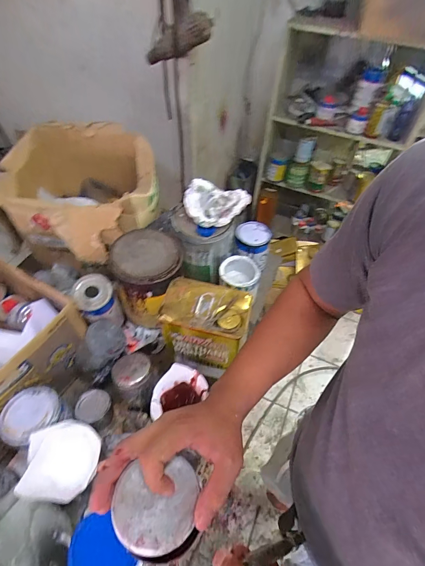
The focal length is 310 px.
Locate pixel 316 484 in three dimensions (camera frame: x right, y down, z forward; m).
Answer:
(0.108, 0.211, 0.320)

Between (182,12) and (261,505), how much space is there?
1828 millimetres

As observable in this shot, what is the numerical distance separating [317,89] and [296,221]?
732 mm

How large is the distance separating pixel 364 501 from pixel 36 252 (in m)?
0.888

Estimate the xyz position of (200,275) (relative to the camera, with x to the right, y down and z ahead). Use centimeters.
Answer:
(-3.4, -2.0, 84.3)

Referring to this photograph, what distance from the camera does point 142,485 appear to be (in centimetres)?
27.8

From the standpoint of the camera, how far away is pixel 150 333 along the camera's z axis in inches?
32.05

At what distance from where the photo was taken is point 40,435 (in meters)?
0.540

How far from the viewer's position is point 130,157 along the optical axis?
3.177 feet

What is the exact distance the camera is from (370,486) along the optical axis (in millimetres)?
265

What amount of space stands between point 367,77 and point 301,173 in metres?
0.559

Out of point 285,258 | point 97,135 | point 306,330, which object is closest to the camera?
point 306,330

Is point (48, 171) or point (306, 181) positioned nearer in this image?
point (48, 171)

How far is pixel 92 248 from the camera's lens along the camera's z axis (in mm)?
739

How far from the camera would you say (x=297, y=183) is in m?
1.763

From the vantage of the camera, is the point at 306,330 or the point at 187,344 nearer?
the point at 306,330

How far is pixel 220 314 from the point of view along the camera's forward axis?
22.51 inches

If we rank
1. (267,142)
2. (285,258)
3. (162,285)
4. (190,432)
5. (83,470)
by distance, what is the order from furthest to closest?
(267,142) → (285,258) → (162,285) → (83,470) → (190,432)

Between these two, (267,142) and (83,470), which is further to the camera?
(267,142)

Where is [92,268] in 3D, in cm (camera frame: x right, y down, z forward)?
(-35.1, -4.2, 89.6)

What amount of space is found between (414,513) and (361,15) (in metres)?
1.597

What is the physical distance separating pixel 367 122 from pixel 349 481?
155.5cm

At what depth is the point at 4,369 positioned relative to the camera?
1.806 ft
